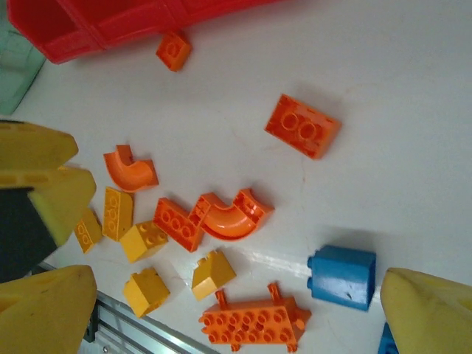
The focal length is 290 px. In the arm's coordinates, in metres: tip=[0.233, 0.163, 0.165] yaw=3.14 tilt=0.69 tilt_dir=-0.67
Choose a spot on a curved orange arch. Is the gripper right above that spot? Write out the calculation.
Curved orange arch: pixel (133, 176)
Spot straight below the gripper: (346, 210)
Error right in the picture ≈ -0.237 m
Error up in the picture ≈ 0.018 m
Picture right, in the arm's axes = (cos(yaw), sin(yaw)) = (cos(3.14), sin(3.14)) = (-1.000, 0.002)
Picture up, in the arm's axes = (-sin(yaw), cos(yaw)) = (-0.002, -1.000)
Move = error right × picture right + error up × picture up = -0.237 × (-1.000, 0.002) + 0.018 × (-0.002, -1.000) = (0.237, -0.018) m
New position = tip + move = (0.233, 0.163) + (0.237, -0.018) = (0.470, 0.145) m
Length of the move = √(0.237² + (-0.018)²) = 0.238 m
Lined up (within 0.02 m)? 0.238 ≥ 0.02, so no
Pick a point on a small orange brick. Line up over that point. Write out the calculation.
Small orange brick: pixel (174, 49)
Spot straight below the gripper: (346, 210)
Error right in the picture ≈ -0.167 m
Error up in the picture ≈ 0.150 m
Picture right, in the arm's axes = (cos(yaw), sin(yaw)) = (cos(3.14), sin(3.14)) = (-1.000, 0.002)
Picture up, in the arm's axes = (-sin(yaw), cos(yaw)) = (-0.002, -1.000)
Move = error right × picture right + error up × picture up = -0.167 × (-1.000, 0.002) + 0.150 × (-0.002, -1.000) = (0.167, -0.150) m
New position = tip + move = (0.233, 0.163) + (0.167, -0.150) = (0.400, 0.013) m
Length of the move = √(0.167² + (-0.150)²) = 0.224 m
Already lined up (within 0.02 m)? 0.224 ≥ 0.02, so no
